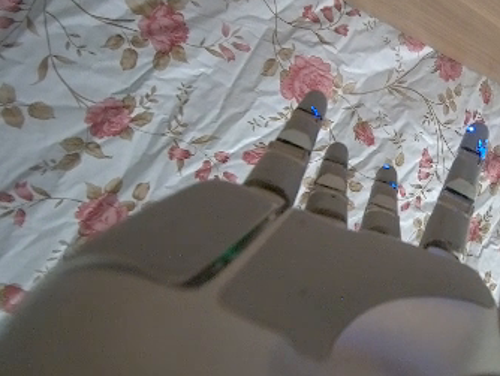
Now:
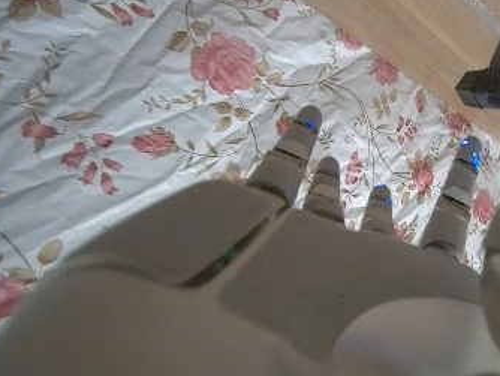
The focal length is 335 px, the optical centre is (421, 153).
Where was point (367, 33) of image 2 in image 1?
[428, 34]
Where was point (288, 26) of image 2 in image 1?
[356, 39]
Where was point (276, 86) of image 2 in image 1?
[350, 95]
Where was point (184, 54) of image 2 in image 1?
[275, 78]
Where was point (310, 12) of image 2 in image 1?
[375, 23]
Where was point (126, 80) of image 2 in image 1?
[234, 106]
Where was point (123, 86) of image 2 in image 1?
[232, 111]
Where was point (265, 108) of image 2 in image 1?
[343, 116]
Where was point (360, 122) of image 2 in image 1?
[427, 119]
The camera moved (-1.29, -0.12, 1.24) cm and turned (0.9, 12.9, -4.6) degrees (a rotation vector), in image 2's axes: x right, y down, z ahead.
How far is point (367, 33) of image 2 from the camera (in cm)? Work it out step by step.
Same point in image 1: (428, 34)
Lens distortion: small, but non-square pixels can throw off triangulation
Depth by eye ≈ 56.2 cm
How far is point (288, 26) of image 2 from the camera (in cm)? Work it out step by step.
Same point in image 1: (356, 39)
Lens distortion: small, but non-square pixels can throw off triangulation
Depth by eye ≈ 51.7 cm
